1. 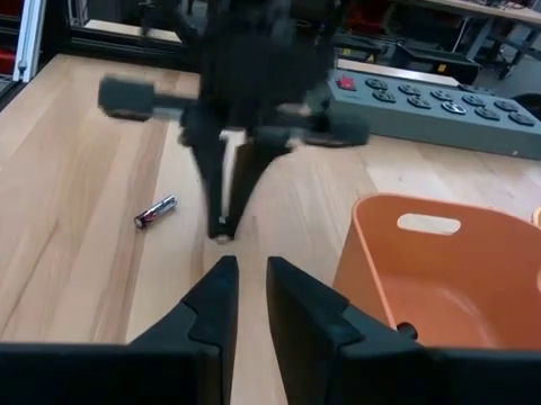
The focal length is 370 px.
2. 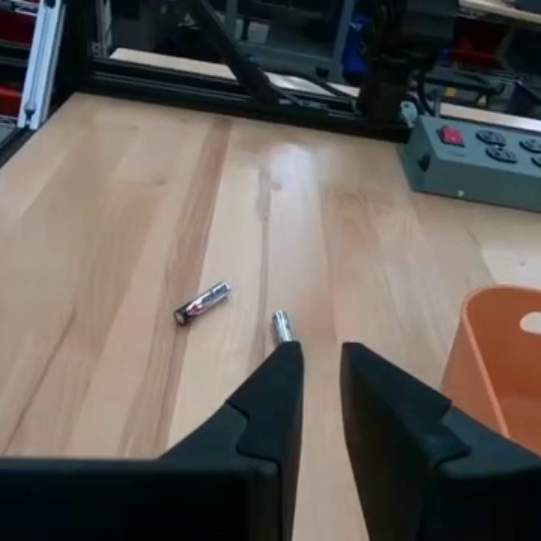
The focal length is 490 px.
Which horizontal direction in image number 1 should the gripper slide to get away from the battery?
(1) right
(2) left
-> (1) right
